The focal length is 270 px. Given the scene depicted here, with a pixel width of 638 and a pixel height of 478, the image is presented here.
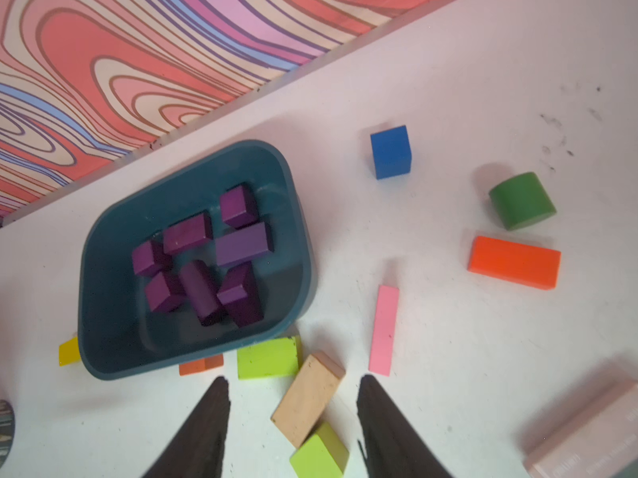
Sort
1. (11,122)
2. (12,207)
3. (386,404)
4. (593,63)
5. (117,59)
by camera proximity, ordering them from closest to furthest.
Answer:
(386,404) < (593,63) < (117,59) < (11,122) < (12,207)

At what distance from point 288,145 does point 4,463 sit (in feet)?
1.74

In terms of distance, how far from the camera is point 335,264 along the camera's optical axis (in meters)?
0.26

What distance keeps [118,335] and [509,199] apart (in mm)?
386

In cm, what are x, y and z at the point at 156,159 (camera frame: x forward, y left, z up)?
(36.5, 23.5, 10.7)

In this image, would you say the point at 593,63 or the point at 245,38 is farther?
the point at 245,38

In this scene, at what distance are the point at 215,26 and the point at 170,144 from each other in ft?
0.51

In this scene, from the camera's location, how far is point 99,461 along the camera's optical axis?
27.7cm

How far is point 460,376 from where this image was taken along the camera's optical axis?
8.48 inches

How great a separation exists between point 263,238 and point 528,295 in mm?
221

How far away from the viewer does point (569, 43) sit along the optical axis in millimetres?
253

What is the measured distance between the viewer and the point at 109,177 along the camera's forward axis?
0.39 meters

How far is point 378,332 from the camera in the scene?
8.21 inches

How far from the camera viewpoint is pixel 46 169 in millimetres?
400

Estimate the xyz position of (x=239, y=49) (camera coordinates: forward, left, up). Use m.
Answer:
(0.317, 0.098, 0.214)

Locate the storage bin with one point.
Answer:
[302, 232]

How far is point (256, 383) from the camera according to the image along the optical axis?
25.3cm

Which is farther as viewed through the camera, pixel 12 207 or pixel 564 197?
pixel 12 207
